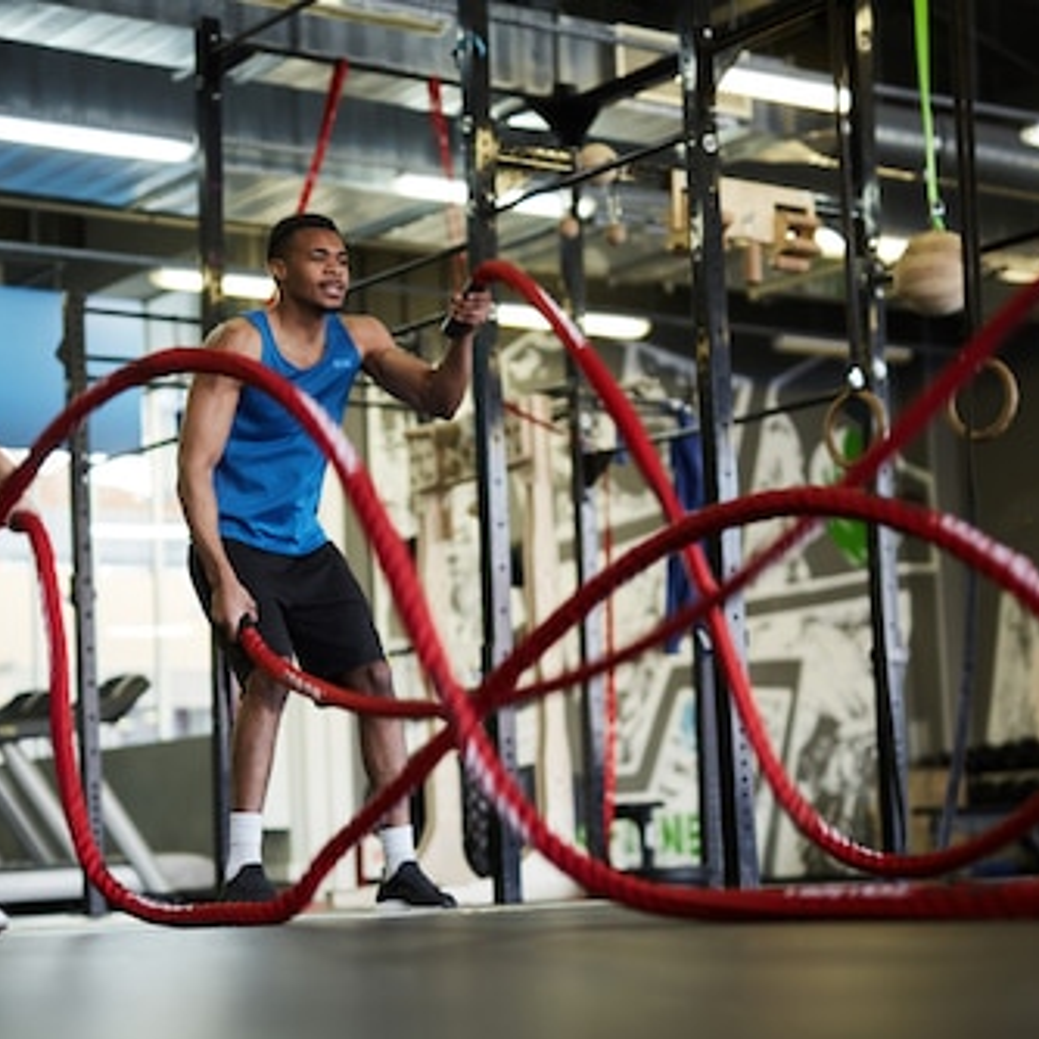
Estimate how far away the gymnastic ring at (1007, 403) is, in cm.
522.7
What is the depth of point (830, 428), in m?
5.588
